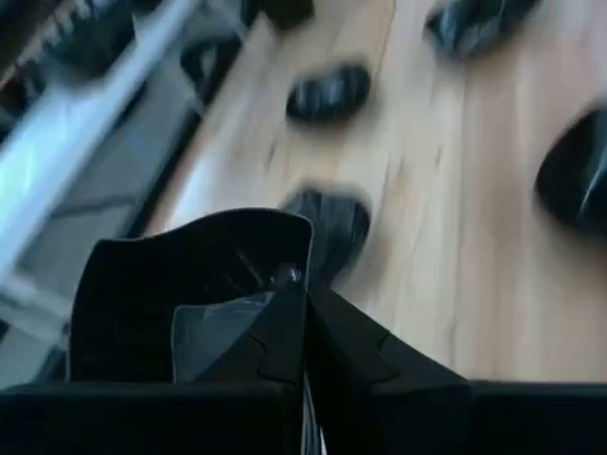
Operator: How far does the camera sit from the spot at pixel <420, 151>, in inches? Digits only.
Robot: 12.2
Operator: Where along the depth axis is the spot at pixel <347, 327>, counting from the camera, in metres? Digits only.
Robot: 0.078
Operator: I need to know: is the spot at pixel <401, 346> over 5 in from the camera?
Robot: No.
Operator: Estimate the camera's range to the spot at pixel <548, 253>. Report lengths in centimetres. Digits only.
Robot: 22.3
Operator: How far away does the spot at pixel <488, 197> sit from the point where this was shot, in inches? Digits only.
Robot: 10.2
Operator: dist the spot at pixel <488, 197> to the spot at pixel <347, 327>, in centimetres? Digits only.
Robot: 21.3
